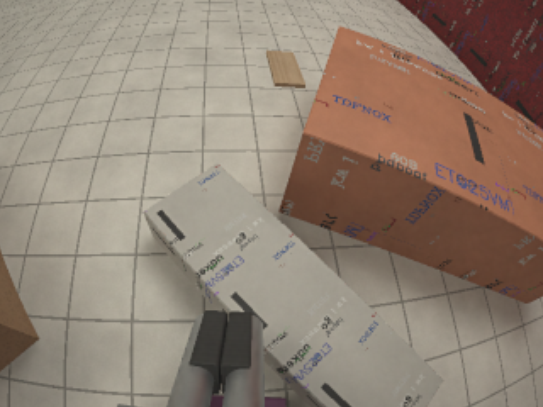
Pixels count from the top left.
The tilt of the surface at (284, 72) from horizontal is 0°.
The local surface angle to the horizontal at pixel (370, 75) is 0°.
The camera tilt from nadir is 35°.
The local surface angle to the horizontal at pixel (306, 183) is 90°.
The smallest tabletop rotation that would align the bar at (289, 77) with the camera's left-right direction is 83°.
